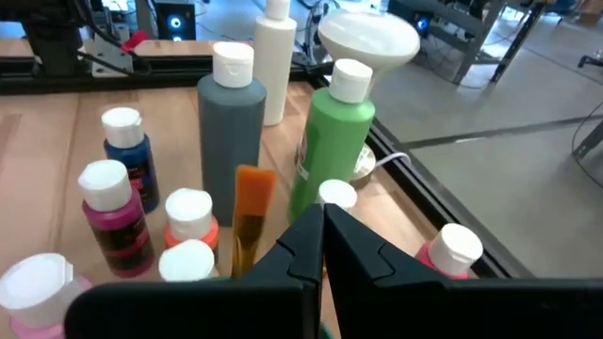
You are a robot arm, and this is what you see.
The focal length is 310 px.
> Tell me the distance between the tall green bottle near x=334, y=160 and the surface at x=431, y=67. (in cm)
330.1 centimetres
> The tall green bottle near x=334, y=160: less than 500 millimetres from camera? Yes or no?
Yes
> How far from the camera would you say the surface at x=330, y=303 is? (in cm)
25.1 centimetres
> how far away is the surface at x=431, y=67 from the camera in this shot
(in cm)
310.0 centimetres
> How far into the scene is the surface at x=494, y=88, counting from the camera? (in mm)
2958 millimetres
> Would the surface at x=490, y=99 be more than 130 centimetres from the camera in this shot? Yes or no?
Yes
